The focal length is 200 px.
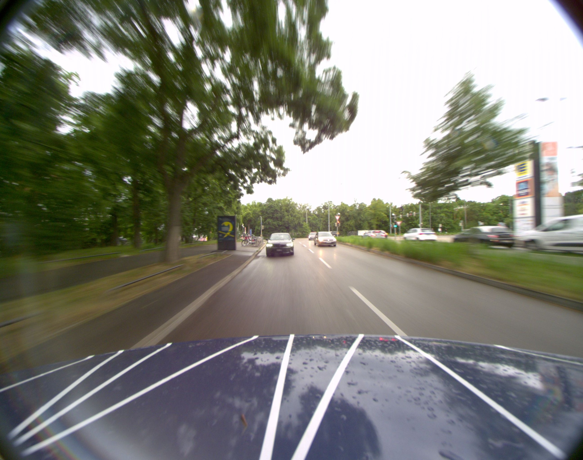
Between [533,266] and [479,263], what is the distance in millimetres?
1354

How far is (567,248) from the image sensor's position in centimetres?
894

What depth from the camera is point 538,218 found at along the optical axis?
64.7 feet

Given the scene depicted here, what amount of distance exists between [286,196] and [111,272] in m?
67.9

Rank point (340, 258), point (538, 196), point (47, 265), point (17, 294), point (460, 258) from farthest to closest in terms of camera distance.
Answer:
point (538, 196)
point (340, 258)
point (47, 265)
point (460, 258)
point (17, 294)

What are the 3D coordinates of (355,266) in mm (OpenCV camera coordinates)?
(2843, 1551, 9320)

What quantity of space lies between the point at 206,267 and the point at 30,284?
473 cm

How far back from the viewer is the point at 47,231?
837cm

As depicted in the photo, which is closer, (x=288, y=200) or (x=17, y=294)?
(x=17, y=294)

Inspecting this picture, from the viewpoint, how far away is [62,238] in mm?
8872

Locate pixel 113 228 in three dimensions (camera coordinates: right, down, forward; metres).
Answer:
(-22.15, -0.44, 25.31)

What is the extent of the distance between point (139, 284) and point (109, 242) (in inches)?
1055

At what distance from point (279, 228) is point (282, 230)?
966 mm

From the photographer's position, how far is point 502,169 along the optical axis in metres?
6.96

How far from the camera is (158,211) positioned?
48.6 feet

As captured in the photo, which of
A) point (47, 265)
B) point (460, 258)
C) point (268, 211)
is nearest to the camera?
point (460, 258)

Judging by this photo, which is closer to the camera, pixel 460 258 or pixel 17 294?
pixel 17 294

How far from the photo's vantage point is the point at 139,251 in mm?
13250

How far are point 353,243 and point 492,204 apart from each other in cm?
8274

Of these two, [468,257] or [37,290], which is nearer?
[37,290]

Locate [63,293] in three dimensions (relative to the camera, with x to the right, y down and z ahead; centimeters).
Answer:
(-575, 154, 515)

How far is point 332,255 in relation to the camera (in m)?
13.5

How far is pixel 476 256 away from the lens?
739 cm
